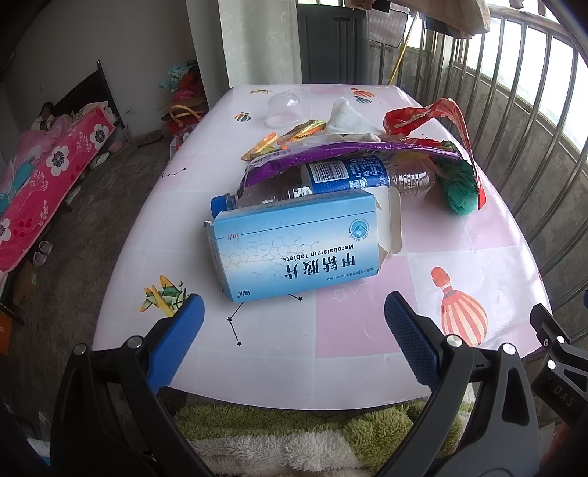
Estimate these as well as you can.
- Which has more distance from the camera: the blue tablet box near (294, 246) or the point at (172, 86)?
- The point at (172, 86), by depth.
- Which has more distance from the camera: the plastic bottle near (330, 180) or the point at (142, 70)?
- The point at (142, 70), by depth.
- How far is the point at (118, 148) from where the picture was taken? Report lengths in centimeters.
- It's roughly 157.9 centimeters from the lens.
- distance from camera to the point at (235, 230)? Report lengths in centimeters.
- I'd estimate 16.0 centimeters.
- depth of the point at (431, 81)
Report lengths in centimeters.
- 114.2 centimeters from the camera.
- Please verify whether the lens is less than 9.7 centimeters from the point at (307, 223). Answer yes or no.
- no
